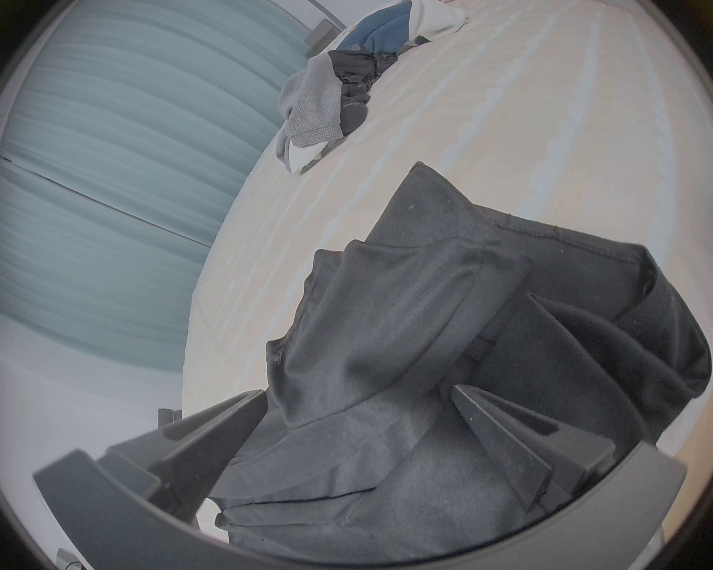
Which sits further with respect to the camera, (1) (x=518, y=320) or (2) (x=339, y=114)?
(2) (x=339, y=114)

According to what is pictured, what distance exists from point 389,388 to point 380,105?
0.356 metres

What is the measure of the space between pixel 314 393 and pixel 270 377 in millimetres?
63

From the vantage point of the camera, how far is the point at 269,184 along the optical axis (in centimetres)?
49.7

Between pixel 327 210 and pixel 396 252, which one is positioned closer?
pixel 396 252

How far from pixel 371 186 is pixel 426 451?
8.50 inches

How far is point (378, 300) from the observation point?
14.4cm

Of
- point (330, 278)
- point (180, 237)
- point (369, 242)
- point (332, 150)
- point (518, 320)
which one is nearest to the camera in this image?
point (518, 320)

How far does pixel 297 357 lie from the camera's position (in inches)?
7.15

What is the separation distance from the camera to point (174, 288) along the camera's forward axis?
4.437 ft

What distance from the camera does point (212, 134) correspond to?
3.146 feet

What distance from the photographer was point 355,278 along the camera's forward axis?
164mm

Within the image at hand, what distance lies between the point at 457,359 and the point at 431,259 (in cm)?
6.1

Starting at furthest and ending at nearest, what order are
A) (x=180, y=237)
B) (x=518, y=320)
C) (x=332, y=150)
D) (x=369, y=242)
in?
1. (x=180, y=237)
2. (x=332, y=150)
3. (x=369, y=242)
4. (x=518, y=320)

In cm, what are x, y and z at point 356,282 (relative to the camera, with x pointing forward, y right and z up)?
(16.2, 0.0, 0.2)

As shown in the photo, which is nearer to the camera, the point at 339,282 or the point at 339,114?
the point at 339,282

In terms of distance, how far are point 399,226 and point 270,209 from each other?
0.355 meters

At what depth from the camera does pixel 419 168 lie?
0.146 meters

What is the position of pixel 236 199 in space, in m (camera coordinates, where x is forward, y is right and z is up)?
(0.989, -0.668, 0.483)

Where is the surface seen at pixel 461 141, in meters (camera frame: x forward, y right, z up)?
(0.136, 0.087, 0.119)

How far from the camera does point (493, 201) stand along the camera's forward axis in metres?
0.109

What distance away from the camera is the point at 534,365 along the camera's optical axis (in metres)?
0.068

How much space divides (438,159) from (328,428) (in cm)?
23.2
